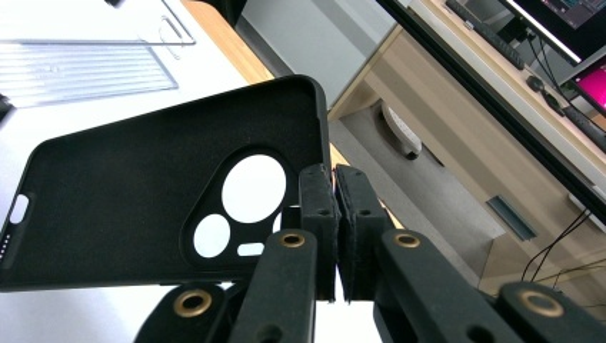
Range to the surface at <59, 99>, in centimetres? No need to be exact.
32 cm
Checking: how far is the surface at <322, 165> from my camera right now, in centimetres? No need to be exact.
10 cm
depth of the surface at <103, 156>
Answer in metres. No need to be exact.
0.16 m
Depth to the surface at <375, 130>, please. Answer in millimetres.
1918 mm
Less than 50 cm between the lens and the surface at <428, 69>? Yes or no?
no
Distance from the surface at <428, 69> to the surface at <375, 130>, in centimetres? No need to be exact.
65 cm
